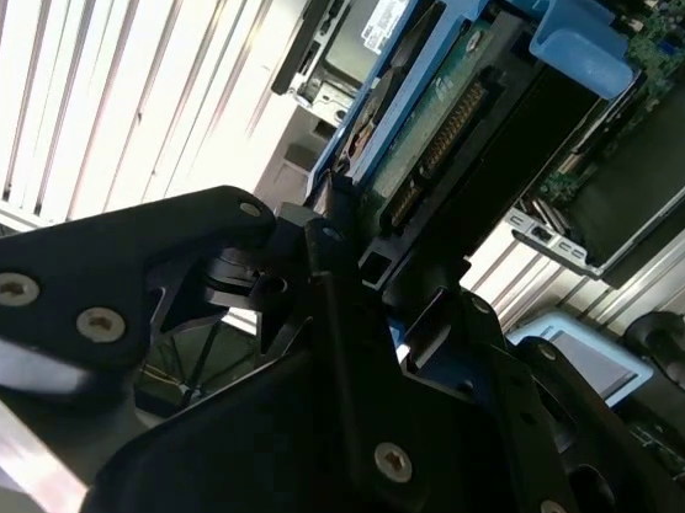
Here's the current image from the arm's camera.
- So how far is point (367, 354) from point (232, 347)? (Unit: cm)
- ~176.2 cm
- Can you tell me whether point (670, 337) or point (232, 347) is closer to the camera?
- point (670, 337)
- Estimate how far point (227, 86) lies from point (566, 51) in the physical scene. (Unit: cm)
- ~50.0 cm
